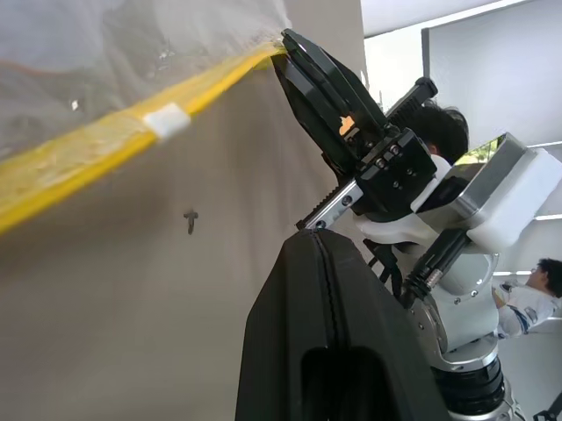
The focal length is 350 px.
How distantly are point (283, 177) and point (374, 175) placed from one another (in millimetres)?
63

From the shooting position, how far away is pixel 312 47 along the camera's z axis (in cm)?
16.1

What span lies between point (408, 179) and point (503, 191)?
0.133ft

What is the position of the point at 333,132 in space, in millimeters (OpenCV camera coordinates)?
(25, -40, 171)

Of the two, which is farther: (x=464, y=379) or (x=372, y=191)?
(x=464, y=379)

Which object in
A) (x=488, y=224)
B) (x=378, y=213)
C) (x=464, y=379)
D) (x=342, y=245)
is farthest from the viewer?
(x=464, y=379)

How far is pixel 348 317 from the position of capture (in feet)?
0.203

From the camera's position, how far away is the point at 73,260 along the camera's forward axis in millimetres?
94

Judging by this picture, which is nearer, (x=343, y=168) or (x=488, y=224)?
(x=488, y=224)

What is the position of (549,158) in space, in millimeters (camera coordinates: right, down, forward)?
(100, -21, 129)

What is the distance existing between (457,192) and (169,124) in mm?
111

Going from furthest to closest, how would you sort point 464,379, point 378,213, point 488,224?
point 464,379
point 378,213
point 488,224

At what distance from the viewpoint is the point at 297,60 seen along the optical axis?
16.2 centimetres

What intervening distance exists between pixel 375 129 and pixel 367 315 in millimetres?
124

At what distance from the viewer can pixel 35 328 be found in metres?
0.085

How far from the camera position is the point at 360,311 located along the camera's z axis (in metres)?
0.063

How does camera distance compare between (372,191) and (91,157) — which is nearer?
(91,157)

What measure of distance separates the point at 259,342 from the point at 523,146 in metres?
0.132

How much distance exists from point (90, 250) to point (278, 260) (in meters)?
0.056

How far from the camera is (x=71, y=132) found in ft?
0.213

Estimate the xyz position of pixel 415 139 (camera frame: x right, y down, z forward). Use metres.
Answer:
(0.060, -0.034, 0.155)

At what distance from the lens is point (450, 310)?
0.220 meters

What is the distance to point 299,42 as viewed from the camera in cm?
15.9
